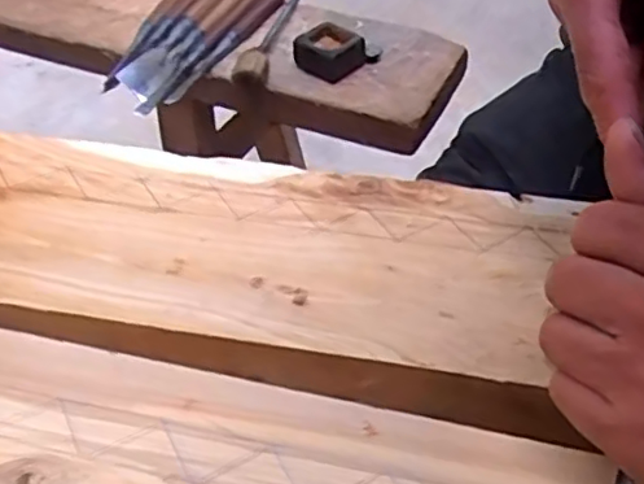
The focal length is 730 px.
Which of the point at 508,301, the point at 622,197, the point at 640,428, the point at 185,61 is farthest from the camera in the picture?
the point at 185,61

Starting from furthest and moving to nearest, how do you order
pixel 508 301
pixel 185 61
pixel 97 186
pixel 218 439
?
pixel 185 61 > pixel 97 186 > pixel 508 301 > pixel 218 439

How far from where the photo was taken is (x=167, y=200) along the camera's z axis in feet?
1.30

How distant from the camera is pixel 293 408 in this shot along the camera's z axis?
0.30m

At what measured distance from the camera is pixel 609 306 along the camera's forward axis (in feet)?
0.79

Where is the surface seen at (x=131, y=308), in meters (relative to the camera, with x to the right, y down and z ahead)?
(-0.086, 0.030, 0.347)

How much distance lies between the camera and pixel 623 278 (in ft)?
0.79

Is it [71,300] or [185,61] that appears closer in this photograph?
[71,300]

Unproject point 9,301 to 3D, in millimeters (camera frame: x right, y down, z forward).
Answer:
(-142, 27, 353)

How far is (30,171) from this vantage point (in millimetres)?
417

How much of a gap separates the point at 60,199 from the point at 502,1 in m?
1.61

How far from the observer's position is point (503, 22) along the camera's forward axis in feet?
5.65

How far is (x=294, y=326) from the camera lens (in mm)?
333

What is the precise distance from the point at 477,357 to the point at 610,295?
0.08 metres

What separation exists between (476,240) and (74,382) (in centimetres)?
19.4

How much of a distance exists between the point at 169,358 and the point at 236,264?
0.06 metres

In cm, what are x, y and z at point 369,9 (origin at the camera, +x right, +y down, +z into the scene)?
(11.9, -56.4, 174.2)

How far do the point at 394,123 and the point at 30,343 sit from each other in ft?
1.14

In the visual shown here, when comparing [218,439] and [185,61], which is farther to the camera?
[185,61]

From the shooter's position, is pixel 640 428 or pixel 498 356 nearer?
pixel 640 428

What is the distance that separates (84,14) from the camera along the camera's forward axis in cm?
74.1

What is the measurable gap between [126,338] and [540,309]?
0.19m

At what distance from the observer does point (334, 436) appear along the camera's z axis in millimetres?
287
